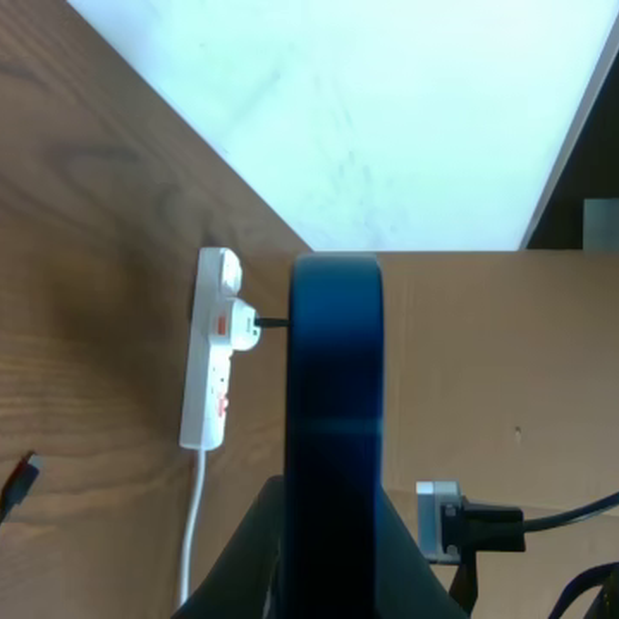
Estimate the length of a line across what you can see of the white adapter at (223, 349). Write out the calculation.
Actual span: about 20.3 cm
Edges: (213, 448), (233, 253)
Apparent span = sqrt((233 - 213)^2 + (448 - 253)^2) = 196 px
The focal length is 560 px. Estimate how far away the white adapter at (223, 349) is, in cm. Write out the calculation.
Depth = focal length * actual span / apparent span = 560 * 20.3 / 196 = 58.0 cm
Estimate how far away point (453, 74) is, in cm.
43.6
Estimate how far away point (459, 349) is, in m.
0.914
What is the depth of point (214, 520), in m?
0.622
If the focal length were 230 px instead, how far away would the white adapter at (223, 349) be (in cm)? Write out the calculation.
Depth = focal length * actual span / apparent span = 230 * 20.3 / 196 = 23.8 cm
